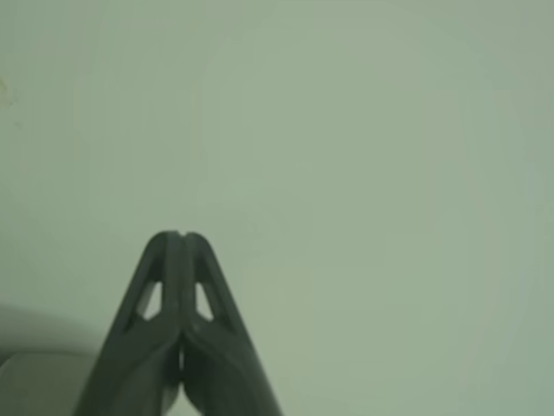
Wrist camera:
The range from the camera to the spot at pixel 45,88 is 0.528 metres.
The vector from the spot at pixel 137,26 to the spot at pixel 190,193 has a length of 0.169 metres.
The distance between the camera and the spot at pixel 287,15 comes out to 0.460 metres.
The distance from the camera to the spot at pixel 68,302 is 0.670 metres.
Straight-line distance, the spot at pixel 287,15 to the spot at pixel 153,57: 0.127 metres.
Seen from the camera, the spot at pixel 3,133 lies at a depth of 0.551 metres.
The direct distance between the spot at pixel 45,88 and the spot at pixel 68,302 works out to 0.287 metres.
